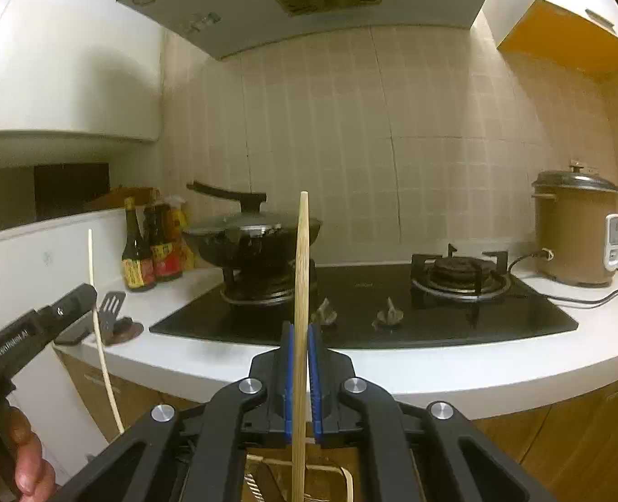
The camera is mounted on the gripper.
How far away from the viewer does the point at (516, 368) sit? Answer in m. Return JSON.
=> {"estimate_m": 0.236}
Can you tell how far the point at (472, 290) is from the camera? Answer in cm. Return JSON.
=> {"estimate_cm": 44.7}
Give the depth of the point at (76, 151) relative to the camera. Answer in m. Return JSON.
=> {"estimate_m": 0.685}
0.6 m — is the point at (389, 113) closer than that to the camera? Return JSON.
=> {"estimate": false}
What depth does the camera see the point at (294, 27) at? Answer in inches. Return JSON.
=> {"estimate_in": 26.8}
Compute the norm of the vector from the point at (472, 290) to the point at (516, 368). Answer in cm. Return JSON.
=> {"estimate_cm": 22.8}
